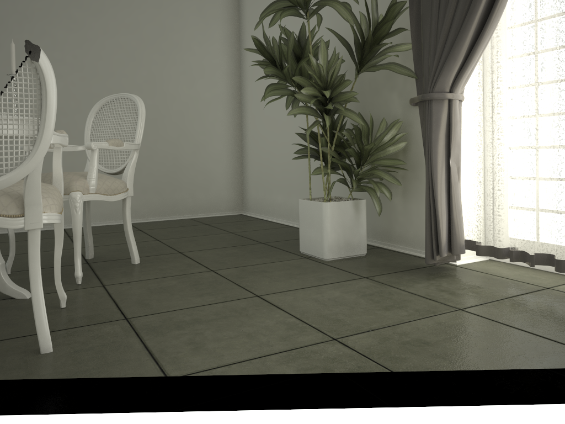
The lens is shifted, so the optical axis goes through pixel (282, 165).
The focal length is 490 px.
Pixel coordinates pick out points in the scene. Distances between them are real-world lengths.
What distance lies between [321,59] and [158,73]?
2678 millimetres

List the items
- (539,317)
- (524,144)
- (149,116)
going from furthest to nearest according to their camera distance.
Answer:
1. (149,116)
2. (524,144)
3. (539,317)

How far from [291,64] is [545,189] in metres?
1.55

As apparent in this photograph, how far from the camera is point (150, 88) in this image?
16.2ft

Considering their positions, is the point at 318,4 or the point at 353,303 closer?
the point at 353,303

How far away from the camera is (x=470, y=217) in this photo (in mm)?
2687

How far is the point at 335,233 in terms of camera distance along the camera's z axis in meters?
2.96

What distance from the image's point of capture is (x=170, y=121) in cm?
503

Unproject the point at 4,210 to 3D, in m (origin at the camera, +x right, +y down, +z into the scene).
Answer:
(-0.90, 0.15, 1.58)

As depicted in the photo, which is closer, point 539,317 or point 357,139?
point 539,317

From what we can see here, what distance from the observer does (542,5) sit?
7.31 feet

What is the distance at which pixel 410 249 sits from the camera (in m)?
3.12

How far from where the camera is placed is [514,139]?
93.2 inches

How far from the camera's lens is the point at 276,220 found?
186 inches

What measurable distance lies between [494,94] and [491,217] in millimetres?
632

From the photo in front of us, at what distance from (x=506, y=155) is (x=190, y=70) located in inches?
139

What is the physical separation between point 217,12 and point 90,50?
140 centimetres

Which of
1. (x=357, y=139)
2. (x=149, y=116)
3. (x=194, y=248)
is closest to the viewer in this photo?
(x=357, y=139)

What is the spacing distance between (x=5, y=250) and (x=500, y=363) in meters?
3.32

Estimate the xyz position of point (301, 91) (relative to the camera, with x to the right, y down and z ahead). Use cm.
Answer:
(11, -41, 272)

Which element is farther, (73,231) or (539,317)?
(73,231)

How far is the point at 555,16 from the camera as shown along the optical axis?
2227 mm

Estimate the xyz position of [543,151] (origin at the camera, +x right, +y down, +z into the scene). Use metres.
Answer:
(1.22, -0.07, 2.27)
